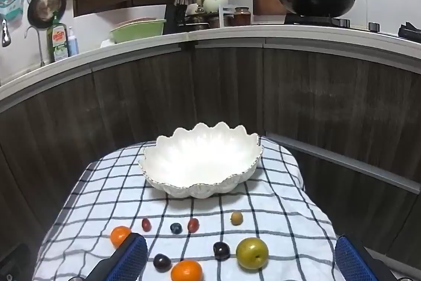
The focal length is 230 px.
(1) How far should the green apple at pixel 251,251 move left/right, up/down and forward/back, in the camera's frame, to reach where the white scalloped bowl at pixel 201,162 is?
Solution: Left by 4.6 inches, up by 5.1 inches, forward by 10.9 inches.
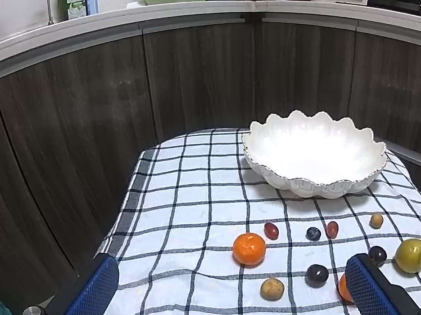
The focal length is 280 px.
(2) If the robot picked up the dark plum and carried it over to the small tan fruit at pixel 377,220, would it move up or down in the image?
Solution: Up.
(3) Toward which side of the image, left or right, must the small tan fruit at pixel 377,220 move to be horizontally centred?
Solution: Left.
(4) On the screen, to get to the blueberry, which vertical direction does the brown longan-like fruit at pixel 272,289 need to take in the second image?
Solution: Up.
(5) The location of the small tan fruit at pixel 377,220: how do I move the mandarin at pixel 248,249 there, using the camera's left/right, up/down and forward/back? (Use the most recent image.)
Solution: Right by 8.2 inches, up by 0.9 inches, forward by 1.8 inches.
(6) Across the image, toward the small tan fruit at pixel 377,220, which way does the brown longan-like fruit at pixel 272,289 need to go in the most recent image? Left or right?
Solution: Right.
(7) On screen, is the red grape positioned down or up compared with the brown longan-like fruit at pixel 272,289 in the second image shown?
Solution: Up.
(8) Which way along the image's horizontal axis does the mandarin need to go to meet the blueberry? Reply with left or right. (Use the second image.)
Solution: Right.
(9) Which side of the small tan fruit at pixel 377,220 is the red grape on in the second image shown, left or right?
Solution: Left.
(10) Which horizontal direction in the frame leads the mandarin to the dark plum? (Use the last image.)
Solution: Right.
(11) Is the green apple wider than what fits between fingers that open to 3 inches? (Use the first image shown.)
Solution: Nope.
